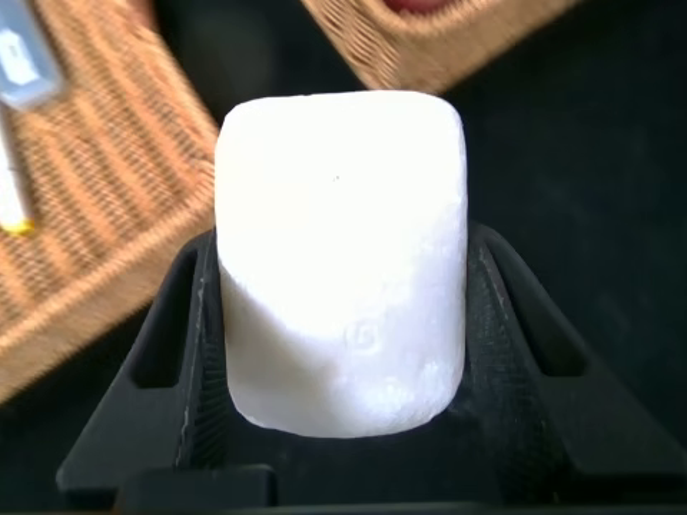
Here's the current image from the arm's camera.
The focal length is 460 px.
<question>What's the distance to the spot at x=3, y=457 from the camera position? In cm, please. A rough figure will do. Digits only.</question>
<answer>24</answer>
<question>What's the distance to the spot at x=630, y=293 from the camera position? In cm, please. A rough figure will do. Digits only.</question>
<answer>26</answer>
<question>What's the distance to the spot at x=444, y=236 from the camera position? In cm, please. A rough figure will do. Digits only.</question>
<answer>11</answer>
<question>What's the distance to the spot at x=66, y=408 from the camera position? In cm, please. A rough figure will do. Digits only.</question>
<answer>24</answer>
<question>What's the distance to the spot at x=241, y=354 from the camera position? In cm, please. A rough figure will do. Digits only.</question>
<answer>11</answer>
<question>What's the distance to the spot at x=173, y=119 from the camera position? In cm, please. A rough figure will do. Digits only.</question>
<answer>27</answer>
